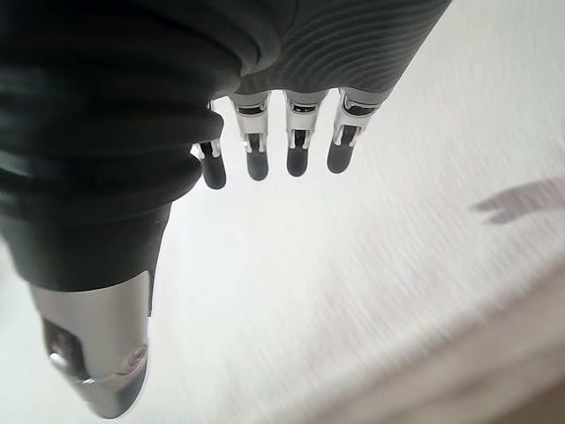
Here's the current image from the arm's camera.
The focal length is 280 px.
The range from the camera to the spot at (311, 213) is 12.3 in.
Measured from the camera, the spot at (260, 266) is 13.1 in away.
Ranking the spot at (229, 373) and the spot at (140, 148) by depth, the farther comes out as the spot at (229, 373).
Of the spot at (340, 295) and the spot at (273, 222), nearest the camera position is the spot at (340, 295).
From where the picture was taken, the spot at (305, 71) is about 3.5 in away.
